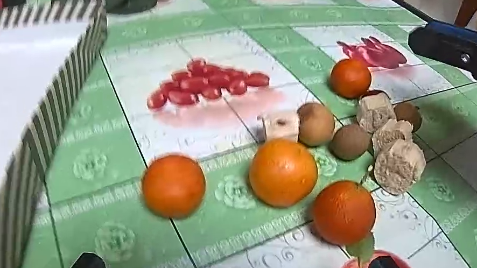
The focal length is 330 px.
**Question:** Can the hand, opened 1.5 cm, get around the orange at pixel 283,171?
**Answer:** No

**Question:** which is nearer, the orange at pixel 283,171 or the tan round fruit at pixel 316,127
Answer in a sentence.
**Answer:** Between the orange at pixel 283,171 and the tan round fruit at pixel 316,127, the one that comes first in depth is the orange.

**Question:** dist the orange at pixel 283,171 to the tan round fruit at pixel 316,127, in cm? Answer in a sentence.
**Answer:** As the crow flies, the orange at pixel 283,171 to the tan round fruit at pixel 316,127 is 5.2 cm.

